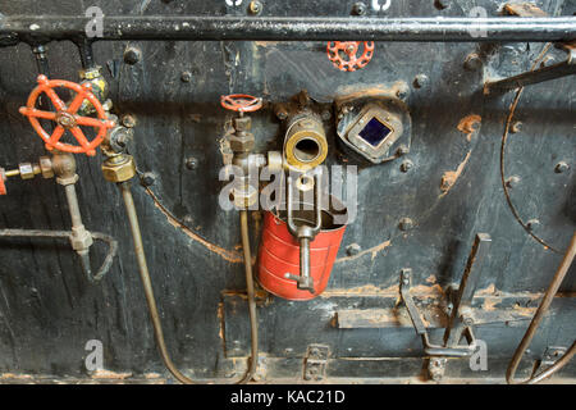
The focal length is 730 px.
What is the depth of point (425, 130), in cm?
132.8
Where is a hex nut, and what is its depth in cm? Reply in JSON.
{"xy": [119, 169], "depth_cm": 120.9}
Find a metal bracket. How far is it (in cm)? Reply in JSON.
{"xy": [466, 291], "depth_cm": 142.8}
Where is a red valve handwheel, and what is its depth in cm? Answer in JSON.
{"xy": [67, 117], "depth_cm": 113.9}
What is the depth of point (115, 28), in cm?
113.2
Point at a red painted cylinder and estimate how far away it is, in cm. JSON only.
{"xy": [289, 254], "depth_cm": 130.3}
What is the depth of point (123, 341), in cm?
156.4
